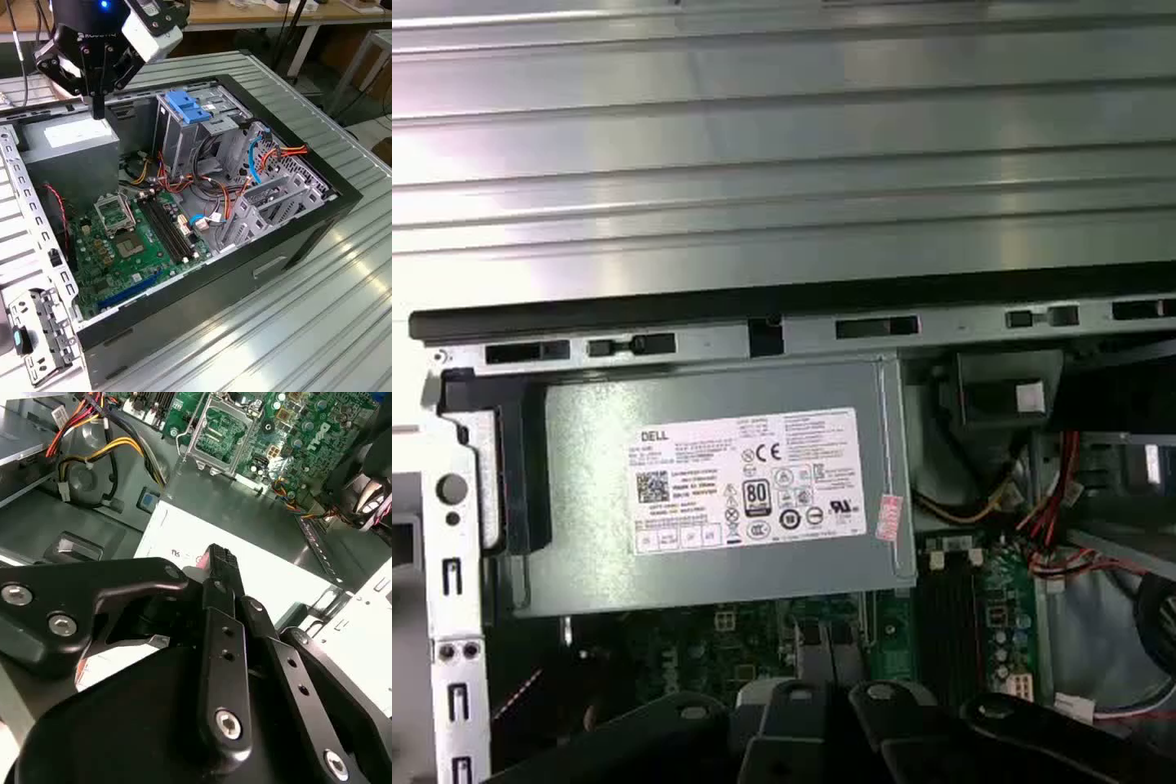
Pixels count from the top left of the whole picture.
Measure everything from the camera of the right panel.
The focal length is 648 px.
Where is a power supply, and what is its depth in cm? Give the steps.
Location: (711, 492)
Edge pixels: (547, 497), (905, 470)
Apparent span = sqrt((905 - 547)^2 + (497 - 470)^2) = 359 px
True span ≈ 11.9 cm
Distance = focal length * true span / apparent span = 648 * 11.9 / 359 = 21.5 cm
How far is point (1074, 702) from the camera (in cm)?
35.3
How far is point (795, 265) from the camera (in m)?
0.379
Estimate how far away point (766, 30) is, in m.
0.385
